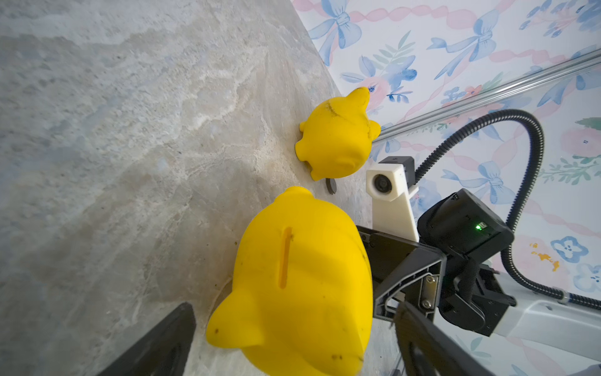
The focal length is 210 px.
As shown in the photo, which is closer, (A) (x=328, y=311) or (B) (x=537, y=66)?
(A) (x=328, y=311)

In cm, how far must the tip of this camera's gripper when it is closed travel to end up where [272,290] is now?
1.7

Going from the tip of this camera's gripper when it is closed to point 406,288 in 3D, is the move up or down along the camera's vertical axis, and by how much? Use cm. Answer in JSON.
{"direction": "down", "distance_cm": 2.7}

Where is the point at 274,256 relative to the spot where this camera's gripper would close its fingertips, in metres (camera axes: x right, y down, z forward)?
(-0.012, -0.017, 0.020)

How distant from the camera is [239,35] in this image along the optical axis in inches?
9.64

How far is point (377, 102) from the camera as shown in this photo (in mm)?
748

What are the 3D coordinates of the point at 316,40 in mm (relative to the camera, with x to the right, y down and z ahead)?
(53, -367, 546)

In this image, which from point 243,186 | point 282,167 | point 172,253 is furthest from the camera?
point 282,167

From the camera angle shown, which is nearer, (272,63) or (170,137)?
(170,137)

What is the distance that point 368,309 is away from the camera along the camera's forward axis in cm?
11.6

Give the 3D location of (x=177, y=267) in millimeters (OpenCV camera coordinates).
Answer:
(-74, 44, 131)

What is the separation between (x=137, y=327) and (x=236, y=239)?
3.15 inches

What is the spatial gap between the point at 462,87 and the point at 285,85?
0.711m

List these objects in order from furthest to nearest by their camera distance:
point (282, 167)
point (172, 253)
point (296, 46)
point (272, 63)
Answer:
1. point (296, 46)
2. point (272, 63)
3. point (282, 167)
4. point (172, 253)

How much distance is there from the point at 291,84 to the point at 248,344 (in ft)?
1.096

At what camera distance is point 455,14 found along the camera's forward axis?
0.511 metres

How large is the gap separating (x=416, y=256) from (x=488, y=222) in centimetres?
10.1

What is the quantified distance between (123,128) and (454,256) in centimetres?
32.1

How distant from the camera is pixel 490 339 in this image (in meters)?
0.595

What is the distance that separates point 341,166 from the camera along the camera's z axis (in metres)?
0.284

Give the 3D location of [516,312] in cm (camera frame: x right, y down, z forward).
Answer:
(24.9, 12.7, 23.6)

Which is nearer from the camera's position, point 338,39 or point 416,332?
point 416,332

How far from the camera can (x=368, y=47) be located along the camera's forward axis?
573 mm

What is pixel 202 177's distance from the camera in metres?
0.161

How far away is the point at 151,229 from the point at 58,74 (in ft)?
0.276

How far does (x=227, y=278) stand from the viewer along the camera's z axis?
0.160m

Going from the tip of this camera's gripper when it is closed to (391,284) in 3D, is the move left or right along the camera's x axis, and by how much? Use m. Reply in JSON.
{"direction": "right", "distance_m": 0.074}
